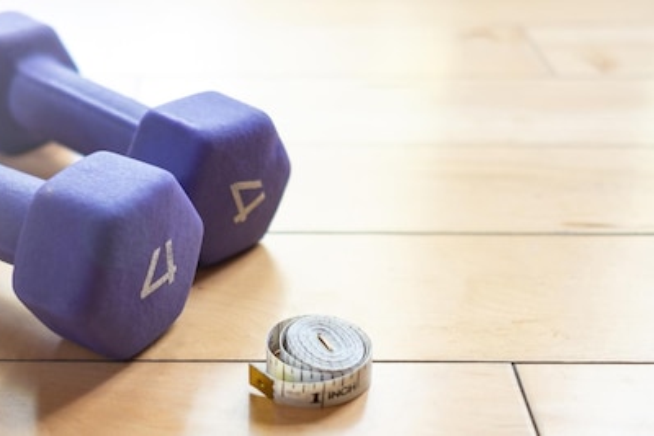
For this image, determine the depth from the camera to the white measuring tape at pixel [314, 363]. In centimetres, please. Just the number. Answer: 61
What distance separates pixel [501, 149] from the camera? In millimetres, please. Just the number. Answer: 789
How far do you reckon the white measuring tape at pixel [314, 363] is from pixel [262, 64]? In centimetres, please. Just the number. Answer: 32
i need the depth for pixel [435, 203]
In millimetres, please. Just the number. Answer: 736
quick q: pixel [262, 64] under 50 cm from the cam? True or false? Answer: false
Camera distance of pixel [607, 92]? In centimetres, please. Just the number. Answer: 86
